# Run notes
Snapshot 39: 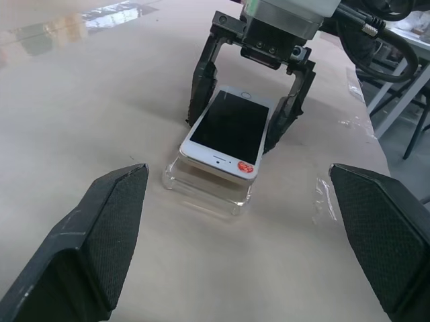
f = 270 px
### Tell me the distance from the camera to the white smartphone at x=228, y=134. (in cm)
20.1

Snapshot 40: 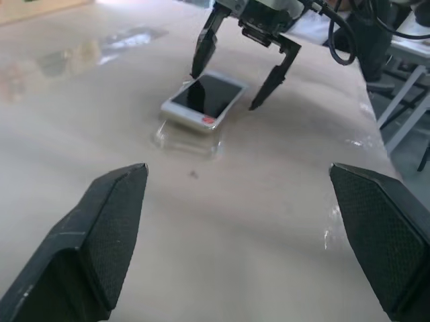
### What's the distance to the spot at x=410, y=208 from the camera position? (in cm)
6.4

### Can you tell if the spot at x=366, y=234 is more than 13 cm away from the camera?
no

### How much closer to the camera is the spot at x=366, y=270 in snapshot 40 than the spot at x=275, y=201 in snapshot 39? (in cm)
10.8

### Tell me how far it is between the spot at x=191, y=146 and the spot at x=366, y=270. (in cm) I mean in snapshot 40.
18.0

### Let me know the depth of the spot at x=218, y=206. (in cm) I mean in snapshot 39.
16.7

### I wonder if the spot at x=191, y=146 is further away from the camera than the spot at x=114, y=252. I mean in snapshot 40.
yes

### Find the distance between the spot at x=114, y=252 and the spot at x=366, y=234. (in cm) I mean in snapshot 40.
7.1

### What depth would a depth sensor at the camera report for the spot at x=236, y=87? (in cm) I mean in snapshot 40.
30.9

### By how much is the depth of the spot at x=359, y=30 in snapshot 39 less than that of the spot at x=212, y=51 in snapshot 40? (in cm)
12.7

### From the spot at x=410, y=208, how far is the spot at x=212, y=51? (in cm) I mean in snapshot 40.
28.1

